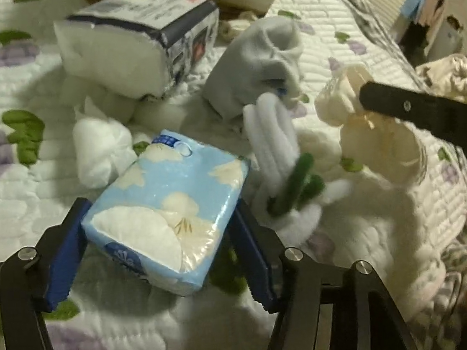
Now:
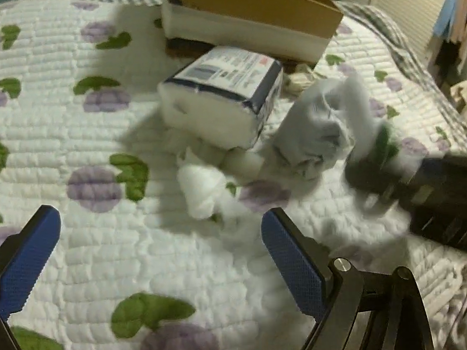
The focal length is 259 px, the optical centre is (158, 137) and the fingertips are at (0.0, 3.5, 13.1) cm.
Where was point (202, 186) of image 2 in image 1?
[95, 146]
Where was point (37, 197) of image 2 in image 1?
out of view
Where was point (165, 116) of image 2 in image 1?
[65, 62]
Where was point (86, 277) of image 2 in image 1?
out of view
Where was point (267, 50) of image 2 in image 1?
out of view
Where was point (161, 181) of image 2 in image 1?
[57, 141]
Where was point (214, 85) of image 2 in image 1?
[116, 18]
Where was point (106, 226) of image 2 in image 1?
out of view
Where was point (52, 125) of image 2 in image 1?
out of view
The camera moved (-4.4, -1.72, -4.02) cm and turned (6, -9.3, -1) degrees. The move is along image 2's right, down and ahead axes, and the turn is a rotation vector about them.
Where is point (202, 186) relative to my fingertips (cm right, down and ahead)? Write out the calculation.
Same point in image 1: (95, 146)
Lens distortion: small
Corrected for the turn = (95, 146) rotated by (-6, 9.3, 1) degrees = (137, 172)
Disparity in x = 137 − 202 = -65 px
Pixels from centre = 137 − 158 = -21 px
Depth = (focal length × move right − pixels from centre × move ahead) ÷ disparity = (259 × (-4.4) − (-21) × (-4.02)) ÷ (-65) = (-1139.6 − 84.42) ÷ (-65) = -1224.02 ÷ (-65) = 18.8 cm
Right of the camera = (x − centre x) × depth ÷ focal length = (202 − 158) × 18.8 ÷ 259 = 3.2 cm
Down from the camera = (y − centre y) × depth ÷ focal length = (186 − 137) × 18.8 ÷ 259 = 3.6 cm
Offset = (right, down, depth) − fingertips = (3.2, 3.6, 18.8) − (0.0, 3.5, 13.1) = (3.2, 0.1, 5.7) cm
Would the fingertips close on that exact spot? no
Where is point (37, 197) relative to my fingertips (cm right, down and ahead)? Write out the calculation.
Same point in image 1: out of view, so can't triangulate
Depth ≈ 19.7 cm
Right of the camera ≈ -10.2 cm
Down from the camera ≈ 5.0 cm
Offset = (right, down, depth) − fingertips = (-10.2, 5.0, 19.7) − (0.0, 3.5, 13.1) = (-10.2, 1.5, 6.6) cm
Would the fingertips close on that exact spot? no
